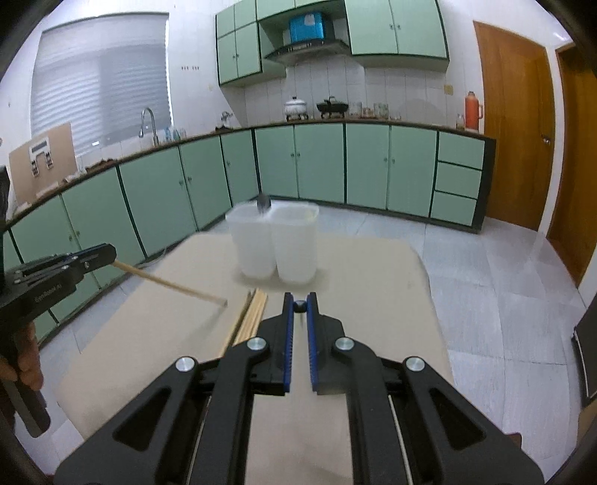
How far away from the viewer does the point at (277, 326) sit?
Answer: 92 millimeters
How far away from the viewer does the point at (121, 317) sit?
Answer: 326 millimeters
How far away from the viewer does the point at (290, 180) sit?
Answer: 2132 millimeters
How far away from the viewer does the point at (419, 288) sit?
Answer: 359 millimeters
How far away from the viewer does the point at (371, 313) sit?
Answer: 325 millimeters
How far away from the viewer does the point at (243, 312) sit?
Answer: 347 millimeters
